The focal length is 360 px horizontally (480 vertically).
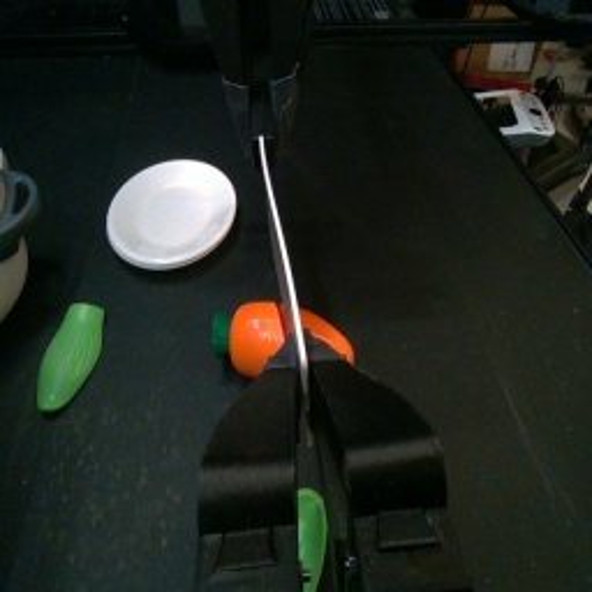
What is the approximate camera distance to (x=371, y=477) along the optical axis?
7.2 centimetres

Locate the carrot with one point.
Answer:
(278, 341)

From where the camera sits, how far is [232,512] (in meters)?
0.07

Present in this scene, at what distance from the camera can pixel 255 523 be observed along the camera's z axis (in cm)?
7.1

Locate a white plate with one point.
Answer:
[172, 211]

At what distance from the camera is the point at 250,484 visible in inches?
2.79

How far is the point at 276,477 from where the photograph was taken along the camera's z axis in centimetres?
7.1

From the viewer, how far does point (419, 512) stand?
2.84 inches
